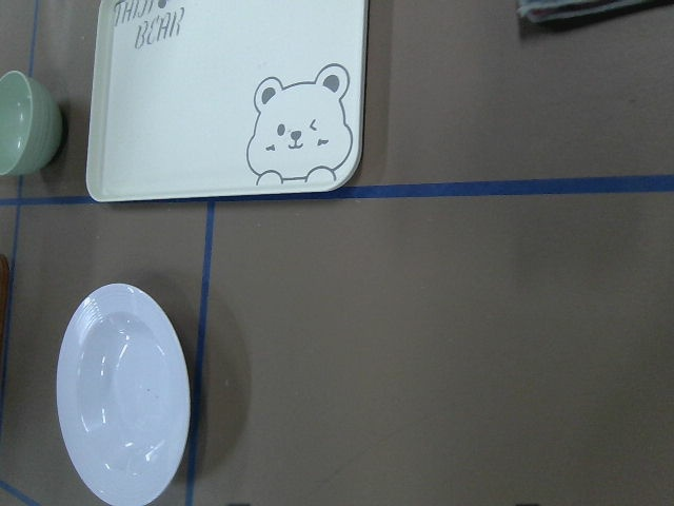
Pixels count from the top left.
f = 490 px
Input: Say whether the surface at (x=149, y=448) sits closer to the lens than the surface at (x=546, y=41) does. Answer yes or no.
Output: no
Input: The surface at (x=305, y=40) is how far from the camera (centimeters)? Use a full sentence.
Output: Looking through the camera, the surface at (x=305, y=40) is about 42.9 cm away.
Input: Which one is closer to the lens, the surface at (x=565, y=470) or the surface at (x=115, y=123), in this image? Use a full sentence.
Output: When the surface at (x=565, y=470) and the surface at (x=115, y=123) are compared by distance to the camera, the closer is the surface at (x=565, y=470).
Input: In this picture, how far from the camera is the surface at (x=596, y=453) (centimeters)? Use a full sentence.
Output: The camera sees the surface at (x=596, y=453) at a depth of 30.1 cm.
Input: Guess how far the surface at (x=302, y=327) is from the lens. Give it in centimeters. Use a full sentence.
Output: The camera is separated from the surface at (x=302, y=327) by 42.1 cm.
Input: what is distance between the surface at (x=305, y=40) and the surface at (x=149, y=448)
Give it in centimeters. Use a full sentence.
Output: The estimated distance from the surface at (x=149, y=448) to the surface at (x=305, y=40) is 41.6 cm.
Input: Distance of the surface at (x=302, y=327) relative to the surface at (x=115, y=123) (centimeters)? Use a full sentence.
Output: The estimated distance from the surface at (x=302, y=327) to the surface at (x=115, y=123) is 35.2 cm.
